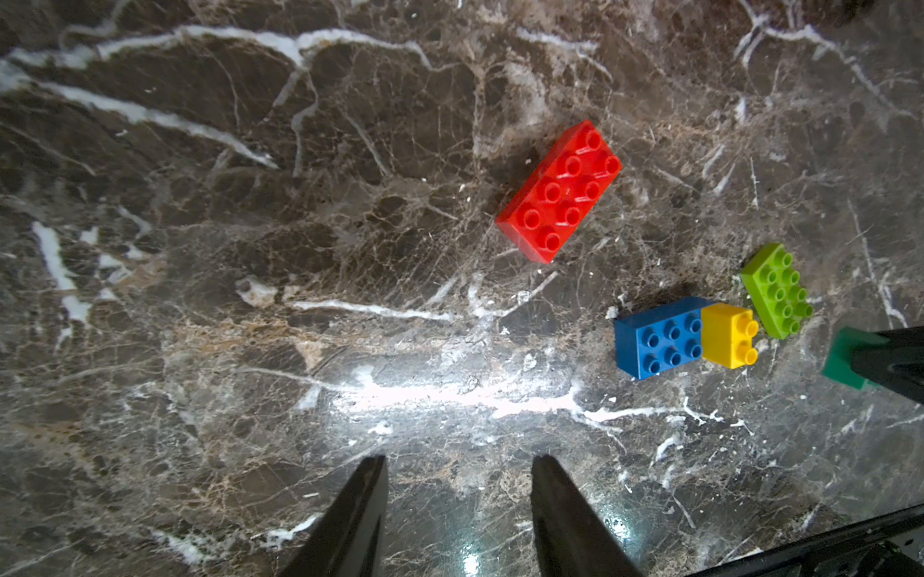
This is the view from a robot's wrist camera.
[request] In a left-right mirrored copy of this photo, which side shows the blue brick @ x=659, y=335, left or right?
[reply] left
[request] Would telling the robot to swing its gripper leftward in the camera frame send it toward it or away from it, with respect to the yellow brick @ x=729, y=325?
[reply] away from it
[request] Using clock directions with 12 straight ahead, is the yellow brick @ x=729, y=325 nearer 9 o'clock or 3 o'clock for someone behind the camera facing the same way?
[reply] 3 o'clock
